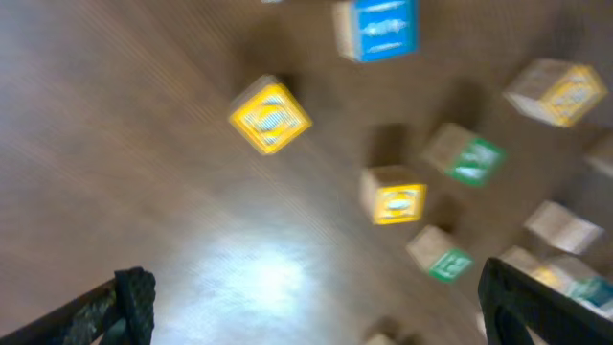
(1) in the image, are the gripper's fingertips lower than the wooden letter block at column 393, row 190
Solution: yes
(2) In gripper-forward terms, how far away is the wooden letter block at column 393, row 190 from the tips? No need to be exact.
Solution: roughly 11 cm
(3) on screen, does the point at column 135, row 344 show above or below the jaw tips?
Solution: below
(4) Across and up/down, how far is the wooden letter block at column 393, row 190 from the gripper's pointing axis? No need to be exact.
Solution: right 6 cm, down 3 cm
